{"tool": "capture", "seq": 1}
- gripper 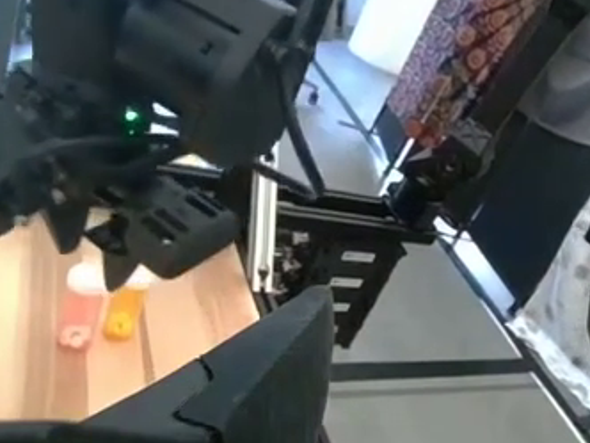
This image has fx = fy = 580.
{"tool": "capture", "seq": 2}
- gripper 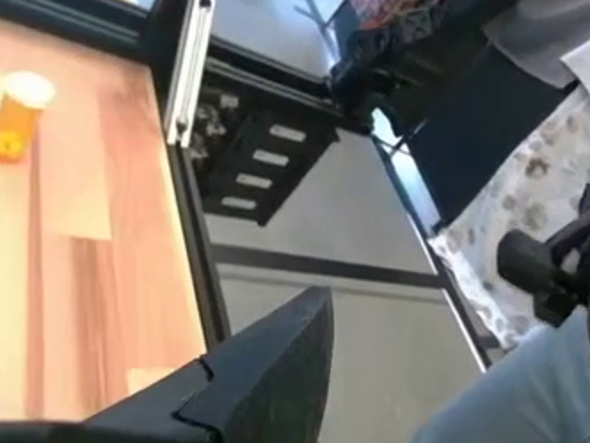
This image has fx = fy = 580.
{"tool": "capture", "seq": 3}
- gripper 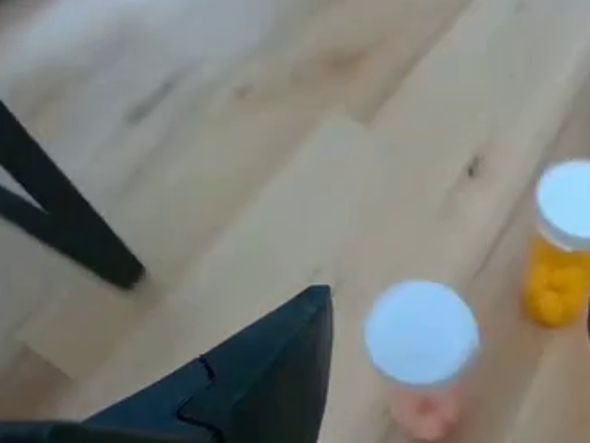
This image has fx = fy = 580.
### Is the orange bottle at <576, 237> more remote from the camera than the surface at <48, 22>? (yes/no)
No

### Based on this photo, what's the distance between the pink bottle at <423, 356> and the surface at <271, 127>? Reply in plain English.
The direct distance between the pink bottle at <423, 356> and the surface at <271, 127> works out to 0.16 meters.

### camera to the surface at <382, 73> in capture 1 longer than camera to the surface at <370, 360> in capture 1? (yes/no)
Yes

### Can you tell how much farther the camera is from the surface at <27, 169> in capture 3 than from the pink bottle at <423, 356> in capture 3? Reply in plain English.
The offset in depth of the surface at <27, 169> in capture 3 relative to the pink bottle at <423, 356> in capture 3 is 0.05 meters.

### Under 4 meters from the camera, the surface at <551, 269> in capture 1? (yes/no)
Yes

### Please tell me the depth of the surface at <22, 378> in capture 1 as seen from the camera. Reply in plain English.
By my estimate, the surface at <22, 378> in capture 1 is 0.41 meters from the camera.

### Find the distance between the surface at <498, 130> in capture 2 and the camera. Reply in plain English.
The surface at <498, 130> in capture 2 is at a depth of 2.22 meters.

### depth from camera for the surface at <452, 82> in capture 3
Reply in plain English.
The surface at <452, 82> in capture 3 has a depth from the camera of 0.26 meters.

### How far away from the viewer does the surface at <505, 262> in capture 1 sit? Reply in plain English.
The depth of the surface at <505, 262> in capture 1 is 2.40 meters.

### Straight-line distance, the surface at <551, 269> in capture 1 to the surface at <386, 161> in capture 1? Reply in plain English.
Going straight from the surface at <551, 269> in capture 1 to the surface at <386, 161> in capture 1 covers 1.17 meters.

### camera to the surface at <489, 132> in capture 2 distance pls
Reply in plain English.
The camera sees the surface at <489, 132> in capture 2 at a depth of 2.25 meters.

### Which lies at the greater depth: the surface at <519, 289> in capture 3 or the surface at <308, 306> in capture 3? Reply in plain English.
Of the surface at <519, 289> in capture 3 and the surface at <308, 306> in capture 3, the more distant from the viewpoint is the surface at <519, 289> in capture 3.

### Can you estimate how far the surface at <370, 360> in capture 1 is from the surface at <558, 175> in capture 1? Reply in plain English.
Taking depth into account, the surface at <558, 175> in capture 1 and the surface at <370, 360> in capture 1 are 1.09 meters apart.

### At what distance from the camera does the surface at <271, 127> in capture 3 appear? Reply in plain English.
Relative to the camera, the surface at <271, 127> in capture 3 sits at a depth of 0.27 meters.

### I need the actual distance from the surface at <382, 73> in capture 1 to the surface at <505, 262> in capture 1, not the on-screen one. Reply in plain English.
The segment joining the surface at <382, 73> in capture 1 and the surface at <505, 262> in capture 1 has a length of 1.83 meters.

